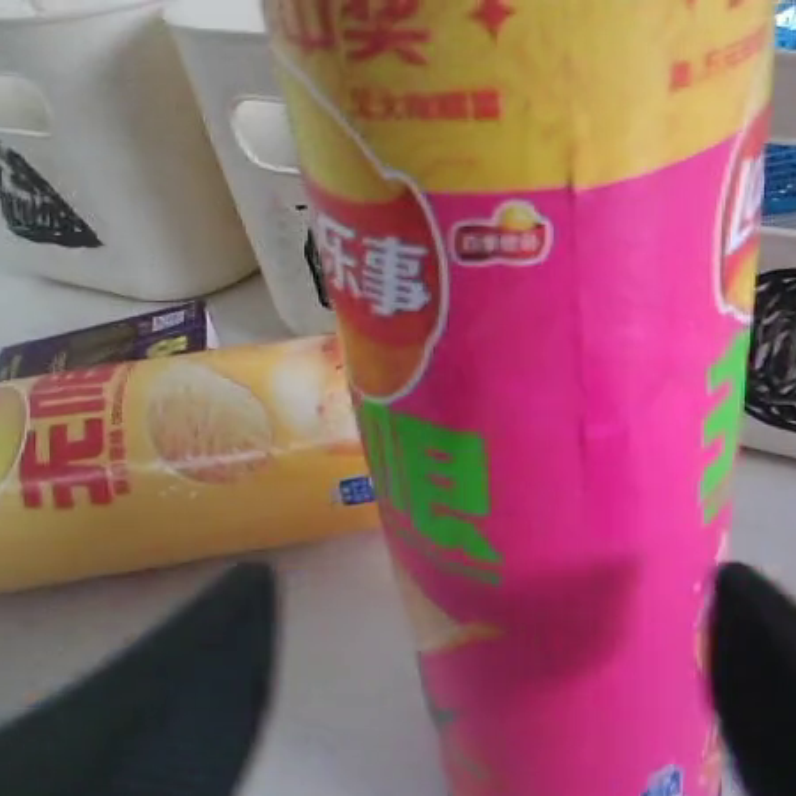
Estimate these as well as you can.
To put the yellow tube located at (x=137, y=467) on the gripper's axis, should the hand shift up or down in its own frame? down
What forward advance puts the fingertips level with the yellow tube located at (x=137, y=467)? about 13.7 centimeters
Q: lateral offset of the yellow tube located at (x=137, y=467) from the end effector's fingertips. left 10.7 centimeters
